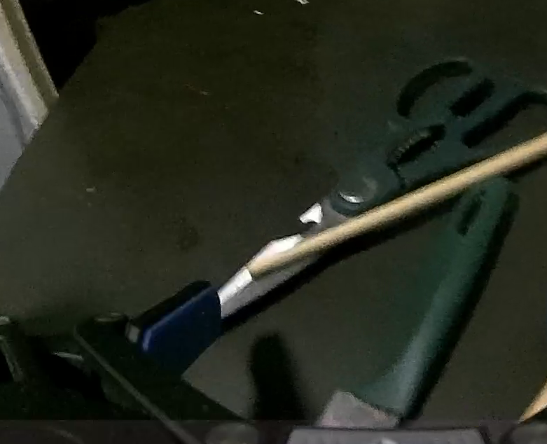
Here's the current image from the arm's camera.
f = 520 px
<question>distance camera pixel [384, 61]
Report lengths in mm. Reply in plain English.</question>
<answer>Pixel [384, 61] lies at roughly 302 millimetres from the camera.</answer>
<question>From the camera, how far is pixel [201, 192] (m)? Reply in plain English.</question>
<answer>Measured from the camera, pixel [201, 192] is 0.257 metres away.</answer>
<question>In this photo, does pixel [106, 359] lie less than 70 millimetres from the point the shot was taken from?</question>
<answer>No</answer>
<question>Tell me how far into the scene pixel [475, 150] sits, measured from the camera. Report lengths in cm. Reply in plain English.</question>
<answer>Pixel [475, 150] sits 21.2 centimetres from the camera.</answer>
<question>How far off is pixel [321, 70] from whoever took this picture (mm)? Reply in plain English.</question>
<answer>Along the camera's viewing axis, pixel [321, 70] is 312 millimetres out.</answer>
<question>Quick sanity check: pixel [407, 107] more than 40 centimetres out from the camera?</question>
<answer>No</answer>
